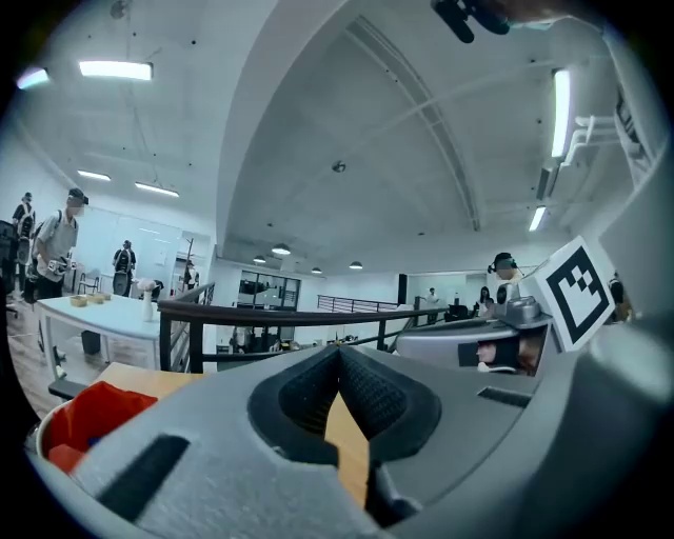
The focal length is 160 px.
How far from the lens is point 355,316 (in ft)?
3.87

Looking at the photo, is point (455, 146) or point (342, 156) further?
point (342, 156)

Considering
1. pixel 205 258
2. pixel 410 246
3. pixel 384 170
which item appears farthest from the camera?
pixel 410 246

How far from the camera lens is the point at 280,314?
813mm

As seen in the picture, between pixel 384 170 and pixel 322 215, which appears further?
pixel 322 215

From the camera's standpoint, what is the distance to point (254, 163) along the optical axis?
8.470 ft

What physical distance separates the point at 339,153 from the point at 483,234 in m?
4.91

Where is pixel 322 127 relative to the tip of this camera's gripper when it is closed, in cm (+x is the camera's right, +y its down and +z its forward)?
(-22.2, -214.8, 183.4)

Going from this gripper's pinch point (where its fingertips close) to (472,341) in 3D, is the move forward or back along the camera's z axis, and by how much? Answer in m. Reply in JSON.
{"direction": "back", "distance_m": 0.025}

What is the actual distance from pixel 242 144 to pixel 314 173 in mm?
2136

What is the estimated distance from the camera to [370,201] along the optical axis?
3.61 metres

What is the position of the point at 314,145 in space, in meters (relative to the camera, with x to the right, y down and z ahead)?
(-0.376, -2.014, 2.263)

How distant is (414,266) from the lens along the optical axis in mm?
5098

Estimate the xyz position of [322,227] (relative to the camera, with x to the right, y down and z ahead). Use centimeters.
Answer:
(-45.0, -123.0, 495.1)

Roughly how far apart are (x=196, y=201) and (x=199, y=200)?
96 millimetres

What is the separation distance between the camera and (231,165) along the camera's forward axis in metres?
1.16

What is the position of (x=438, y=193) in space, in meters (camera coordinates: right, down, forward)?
(2.281, -1.652, 3.034)

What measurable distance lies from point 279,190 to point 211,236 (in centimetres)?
254.1

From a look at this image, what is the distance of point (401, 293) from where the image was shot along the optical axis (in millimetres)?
5660

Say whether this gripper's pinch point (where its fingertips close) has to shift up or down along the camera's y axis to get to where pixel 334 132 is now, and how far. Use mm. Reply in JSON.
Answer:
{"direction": "up", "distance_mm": 2119}

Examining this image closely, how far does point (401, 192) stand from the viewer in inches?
125.61

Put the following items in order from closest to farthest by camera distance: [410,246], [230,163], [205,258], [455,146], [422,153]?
[230,163] < [455,146] < [422,153] < [205,258] < [410,246]

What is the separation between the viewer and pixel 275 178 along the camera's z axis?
300.0cm

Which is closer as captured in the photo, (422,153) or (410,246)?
(422,153)

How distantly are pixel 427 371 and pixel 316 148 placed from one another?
3.08 metres

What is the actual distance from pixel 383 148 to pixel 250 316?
115.25 inches

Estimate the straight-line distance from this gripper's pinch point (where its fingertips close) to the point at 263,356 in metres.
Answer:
0.86
